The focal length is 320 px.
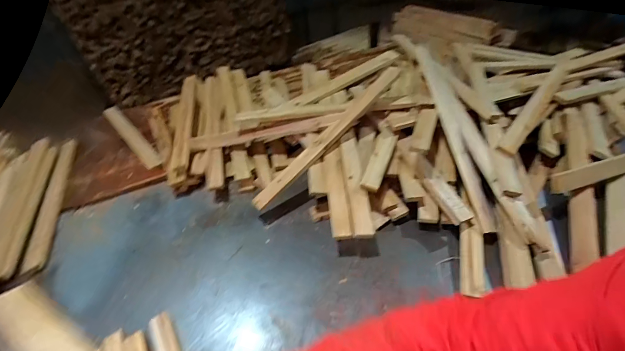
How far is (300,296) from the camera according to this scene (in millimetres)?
628

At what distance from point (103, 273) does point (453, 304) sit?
0.681 metres

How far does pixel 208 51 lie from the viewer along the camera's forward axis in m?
2.319

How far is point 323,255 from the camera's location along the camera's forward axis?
0.690 m

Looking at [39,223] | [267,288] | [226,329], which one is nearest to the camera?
[226,329]

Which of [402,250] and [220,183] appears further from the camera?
[220,183]

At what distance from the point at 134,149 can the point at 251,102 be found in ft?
1.335

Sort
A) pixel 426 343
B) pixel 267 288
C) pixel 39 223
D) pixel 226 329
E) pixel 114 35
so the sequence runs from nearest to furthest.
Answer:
1. pixel 426 343
2. pixel 226 329
3. pixel 267 288
4. pixel 39 223
5. pixel 114 35

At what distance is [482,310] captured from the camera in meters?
0.312

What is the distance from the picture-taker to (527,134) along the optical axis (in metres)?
0.758

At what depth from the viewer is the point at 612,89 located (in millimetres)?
949

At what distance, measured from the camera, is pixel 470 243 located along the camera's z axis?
64.2 centimetres

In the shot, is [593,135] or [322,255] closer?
[322,255]

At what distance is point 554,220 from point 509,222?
0.162m

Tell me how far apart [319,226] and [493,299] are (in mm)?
457

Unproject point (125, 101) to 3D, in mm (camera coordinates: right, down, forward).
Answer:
(-1345, -534, 2287)

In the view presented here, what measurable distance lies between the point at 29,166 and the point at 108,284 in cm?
51.0

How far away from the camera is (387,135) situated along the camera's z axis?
2.534 feet

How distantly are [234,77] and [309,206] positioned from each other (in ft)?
1.879

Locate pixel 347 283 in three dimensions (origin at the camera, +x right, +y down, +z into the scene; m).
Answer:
(0.071, 0.217, 0.637)

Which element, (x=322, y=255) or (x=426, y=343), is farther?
(x=322, y=255)

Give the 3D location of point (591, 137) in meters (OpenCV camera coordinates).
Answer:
(0.732, -0.101, 0.833)

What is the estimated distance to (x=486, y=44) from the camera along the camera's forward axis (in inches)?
46.89
